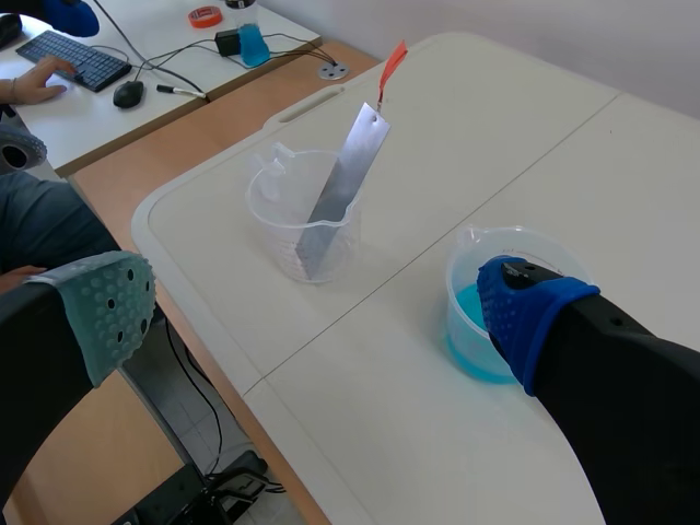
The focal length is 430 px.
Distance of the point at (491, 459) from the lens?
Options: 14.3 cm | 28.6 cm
28.6 cm
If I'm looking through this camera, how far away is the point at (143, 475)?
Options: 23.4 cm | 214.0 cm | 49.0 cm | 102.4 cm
49.0 cm
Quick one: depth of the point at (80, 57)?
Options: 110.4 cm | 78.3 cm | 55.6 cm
110.4 cm
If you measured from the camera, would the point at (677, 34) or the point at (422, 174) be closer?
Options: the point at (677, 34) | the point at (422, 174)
the point at (422, 174)
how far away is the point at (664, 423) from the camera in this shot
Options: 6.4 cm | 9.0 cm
6.4 cm
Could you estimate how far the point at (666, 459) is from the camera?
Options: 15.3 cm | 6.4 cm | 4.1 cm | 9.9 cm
6.4 cm
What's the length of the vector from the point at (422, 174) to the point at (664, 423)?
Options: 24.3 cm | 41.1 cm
41.1 cm
